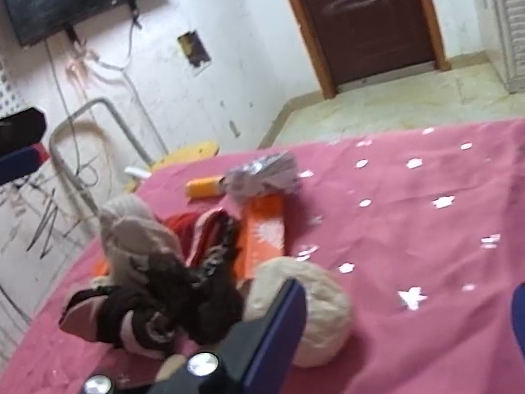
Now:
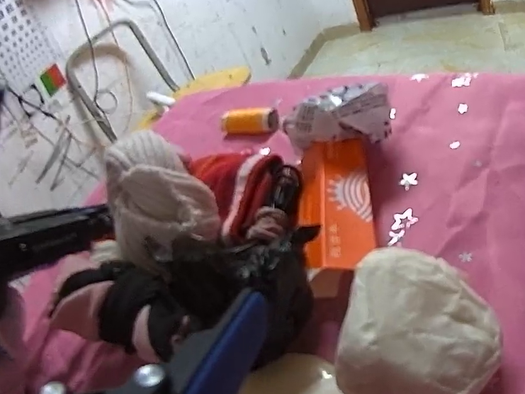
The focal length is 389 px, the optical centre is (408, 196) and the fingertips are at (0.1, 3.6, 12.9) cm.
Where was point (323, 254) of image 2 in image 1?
[247, 270]
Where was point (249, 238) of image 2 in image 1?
[204, 268]
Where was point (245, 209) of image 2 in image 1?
[201, 250]
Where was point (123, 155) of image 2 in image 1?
[113, 210]
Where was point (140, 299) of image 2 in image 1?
[126, 307]
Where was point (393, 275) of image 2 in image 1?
[275, 271]
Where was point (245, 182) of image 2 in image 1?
[201, 231]
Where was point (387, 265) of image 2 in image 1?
[272, 265]
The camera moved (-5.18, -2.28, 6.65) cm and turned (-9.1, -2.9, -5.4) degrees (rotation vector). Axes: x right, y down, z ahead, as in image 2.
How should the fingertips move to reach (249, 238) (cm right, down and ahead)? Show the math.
Same point in image 1: (204, 268)
Lens distortion: too large to triangulate
Estimated depth ~ 18.8 cm
Right of the camera ~ -8.2 cm
Down from the camera ~ 2.1 cm
From the fingertips = (right, down, depth) - fingertips = (-8.2, 2.1, 18.8) - (0.1, 3.6, 12.9) = (-8.3, -1.5, 5.9) cm
Between the fingers? no
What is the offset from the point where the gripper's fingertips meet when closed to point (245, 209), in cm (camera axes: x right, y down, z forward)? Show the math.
Same point in image 1: (201, 250)
Lens distortion: too large to triangulate
Estimated depth ~ 20.0 cm
Right of the camera ~ -8.9 cm
Down from the camera ~ 0.7 cm
From the fingertips = (right, down, depth) - fingertips = (-8.9, 0.7, 20.0) - (0.1, 3.6, 12.9) = (-9.0, -2.9, 7.1) cm
Between the fingers? no
